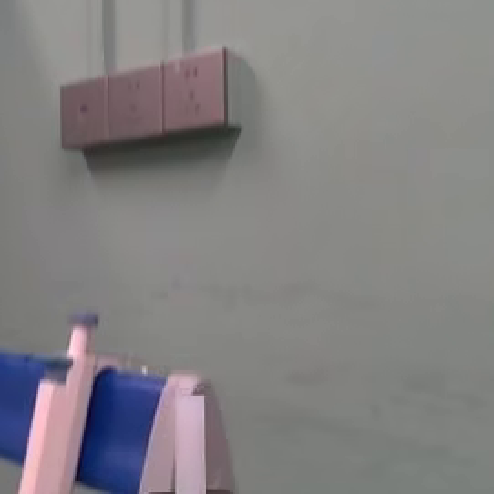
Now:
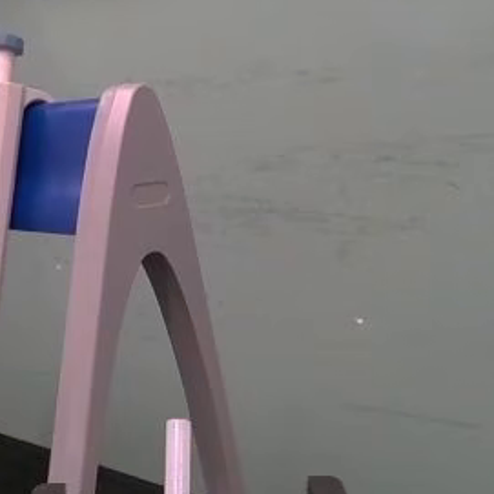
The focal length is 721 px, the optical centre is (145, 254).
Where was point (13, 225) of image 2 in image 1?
[78, 479]
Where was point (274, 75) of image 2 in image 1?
[312, 295]
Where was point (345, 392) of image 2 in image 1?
out of view
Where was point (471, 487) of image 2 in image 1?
out of view
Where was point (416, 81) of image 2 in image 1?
[445, 318]
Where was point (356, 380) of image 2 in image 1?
out of view
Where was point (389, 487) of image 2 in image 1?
out of view
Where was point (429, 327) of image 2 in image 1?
out of view
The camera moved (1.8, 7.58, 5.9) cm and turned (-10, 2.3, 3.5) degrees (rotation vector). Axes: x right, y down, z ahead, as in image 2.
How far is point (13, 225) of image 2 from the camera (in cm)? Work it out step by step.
In image 1: (78, 479)
Lens distortion: small
Corrected for the turn = (78, 479) rotated by (10, -2.3, -3.5) degrees = (61, 352)
Parallax in y = 352 − 225 = 127 px
Pixels from centre = 352 − 254 = 98 px
Depth = (focal length × move down − pixels from centre × move ahead) / parallax = (721 × 7.58 − 98 × 5.9) / 127 = (5465.18 − 578.2) / 127 = 4886.98 / 127 = 38.5 cm
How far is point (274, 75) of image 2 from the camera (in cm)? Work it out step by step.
In image 1: (312, 295)
Lens distortion: small
Corrected for the turn = (312, 295) rotated by (10, -2.3, -3.5) degrees = (281, 160)
Parallax in y = 160 − 75 = 85 px
Pixels from centre = 160 − 254 = -94 px
Depth = (focal length × move down − pixels from centre × move ahead) / parallax = (721 × 7.58 − (-94) × 5.9) / 85 = (5465.18 − (-554.6)) / 85 = 6019.78 / 85 = 70.8 cm
